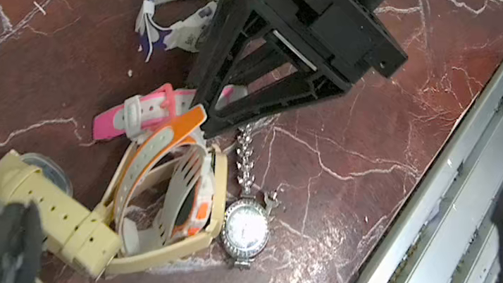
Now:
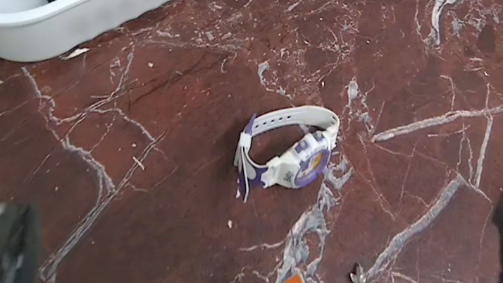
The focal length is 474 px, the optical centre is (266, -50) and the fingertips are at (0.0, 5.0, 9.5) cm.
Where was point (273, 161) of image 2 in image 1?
[176, 25]
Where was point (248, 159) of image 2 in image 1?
[152, 23]
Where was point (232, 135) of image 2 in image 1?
out of view
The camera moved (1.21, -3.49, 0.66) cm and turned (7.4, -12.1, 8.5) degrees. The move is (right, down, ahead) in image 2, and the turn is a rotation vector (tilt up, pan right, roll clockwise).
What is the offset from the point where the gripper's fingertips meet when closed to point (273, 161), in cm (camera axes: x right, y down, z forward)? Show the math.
Match in image 1: (176, 25)
Lens distortion: small, but non-square pixels can throw off triangulation
Estimated depth ≈ 26.1 cm
Right of the camera ≈ 0.4 cm
Down from the camera ≈ 10.9 cm
From the fingertips = (right, down, depth) − fingertips = (0.4, 10.9, 26.1) − (0.0, 5.0, 9.5) = (0.4, 5.9, 16.6) cm
Would the fingertips close on that exact spot? no
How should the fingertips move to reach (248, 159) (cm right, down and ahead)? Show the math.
Match in image 1: (152, 23)
Lens distortion: small, but non-square pixels can throw off triangulation
Estimated depth ≈ 26.3 cm
Right of the camera ≈ -1.0 cm
Down from the camera ≈ 10.8 cm
From the fingertips = (right, down, depth) − fingertips = (-1.0, 10.8, 26.3) − (0.0, 5.0, 9.5) = (-1.0, 5.8, 16.8) cm
Would the fingertips close on that exact spot? no
